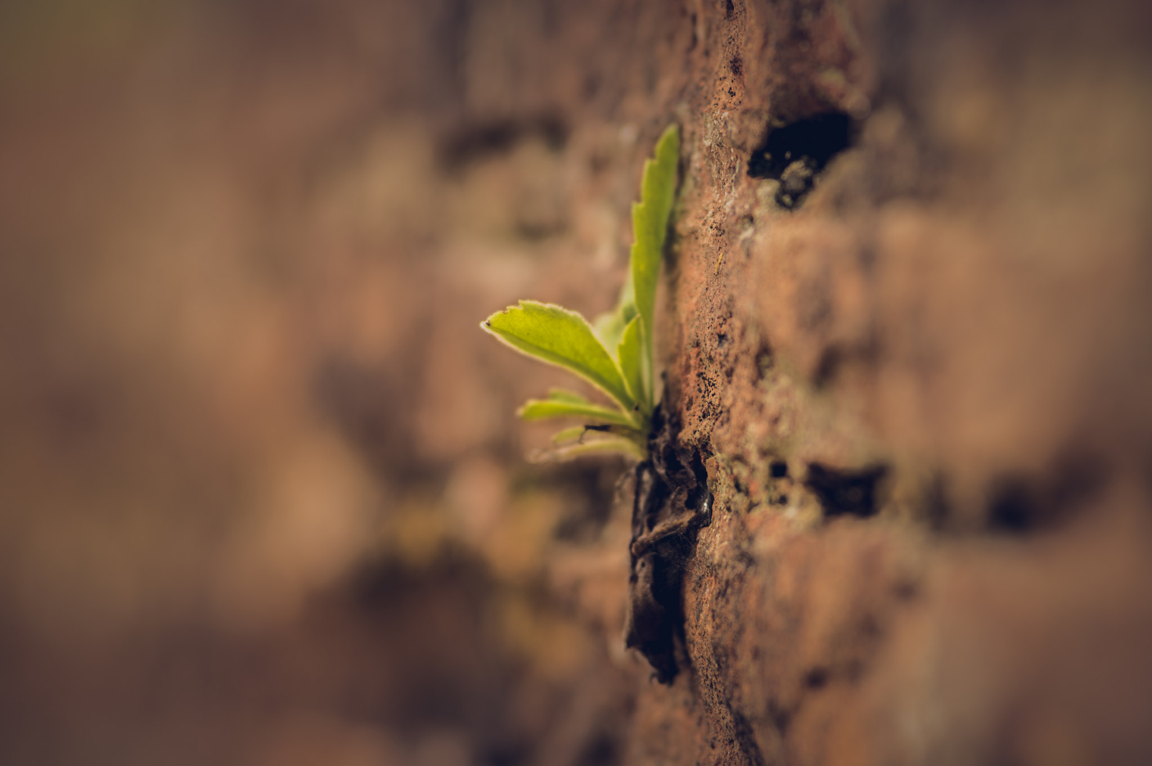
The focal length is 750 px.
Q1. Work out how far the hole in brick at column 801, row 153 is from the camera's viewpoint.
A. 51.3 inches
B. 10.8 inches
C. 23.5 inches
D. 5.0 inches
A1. D

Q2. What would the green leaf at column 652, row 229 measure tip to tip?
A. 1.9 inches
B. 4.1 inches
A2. A

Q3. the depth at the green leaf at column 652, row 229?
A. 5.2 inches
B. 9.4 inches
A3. A

